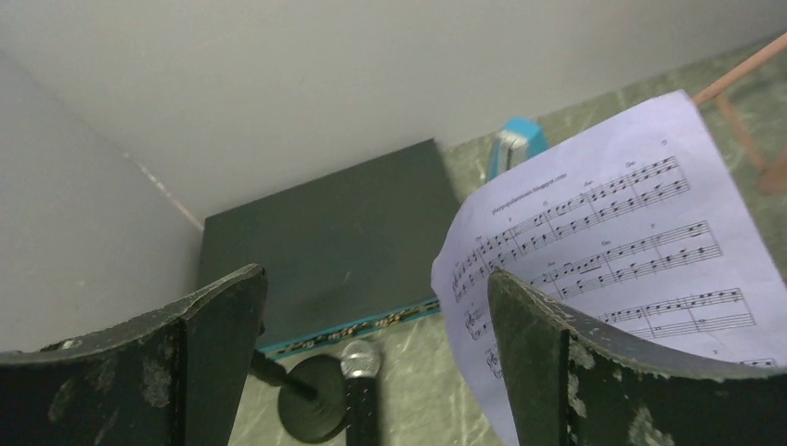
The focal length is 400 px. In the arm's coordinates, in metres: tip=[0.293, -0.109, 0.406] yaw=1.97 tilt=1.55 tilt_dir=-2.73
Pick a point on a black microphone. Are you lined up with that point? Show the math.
Black microphone: pixel (362, 361)
Spot straight below the gripper: (470, 442)
Error right in the picture ~ -0.123 m
Error up in the picture ~ 0.093 m
Picture right, in the arm's axes = (cos(yaw), sin(yaw)) = (cos(1.97), sin(1.97)) = (-0.389, 0.921)
Picture up, in the arm's axes = (-sin(yaw), cos(yaw)) = (-0.921, -0.389)
Move = error right * picture right + error up * picture up = -0.123 * (-0.389, 0.921) + 0.093 * (-0.921, -0.389) = (-0.038, -0.149) m
Goal = tip + move = (0.293, -0.109) + (-0.038, -0.149) = (0.255, -0.258) m
Length of the move = sqrt((-0.038)**2 + (-0.149)**2) = 0.154 m
Lined up (within 0.02 m)? 0.154 >= 0.02, so no
